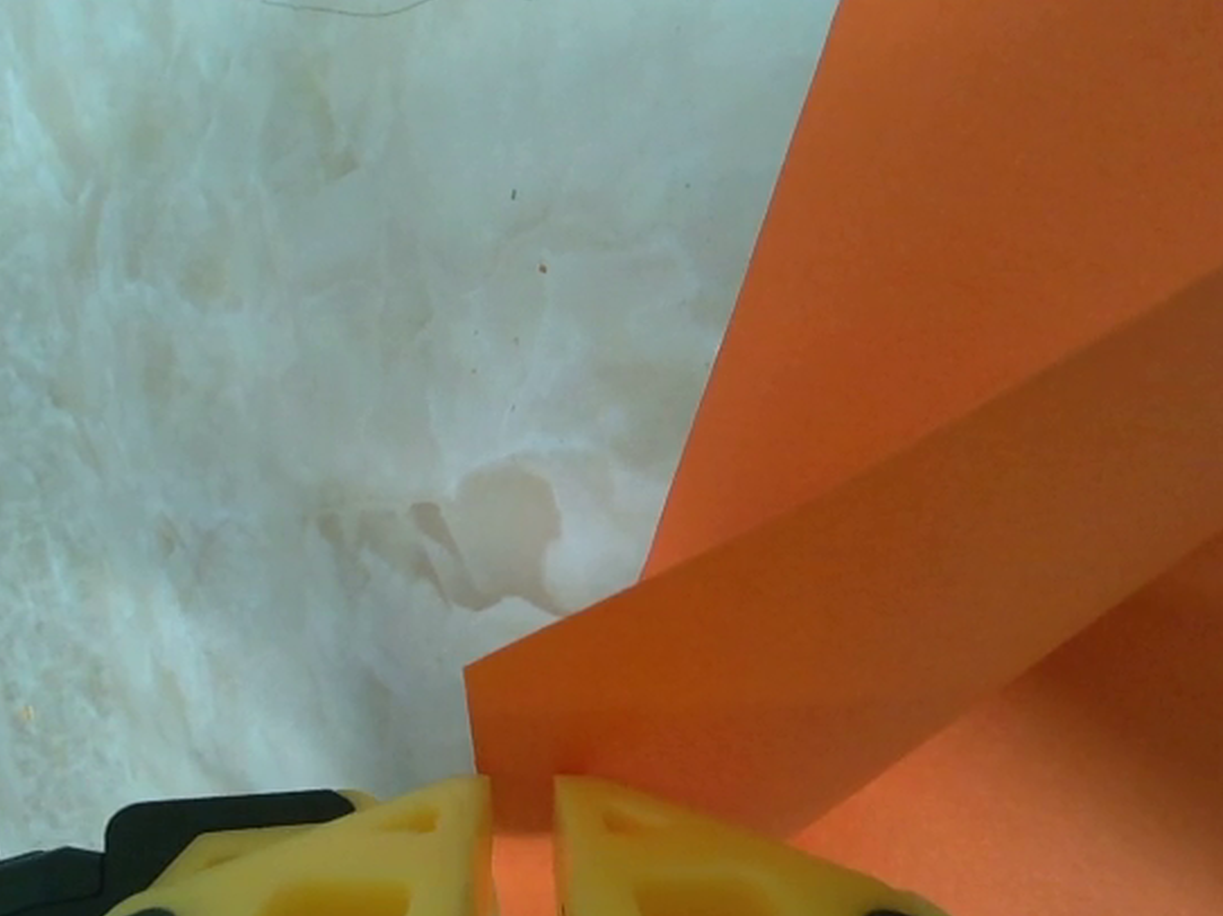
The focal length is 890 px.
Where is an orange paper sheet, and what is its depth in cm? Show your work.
Pixel: (966, 427)
Edge pixels: (737, 310), (1184, 551)
Apparent size = √((1184 - 737)² + (551 - 310)²) = 508 px
True size ≈ 5.1 cm
Distance = focal length × true size / apparent size = 890 × 5.1 / 508 = 8.9 cm
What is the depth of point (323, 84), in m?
0.168
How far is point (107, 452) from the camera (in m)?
0.287
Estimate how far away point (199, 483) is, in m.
0.240
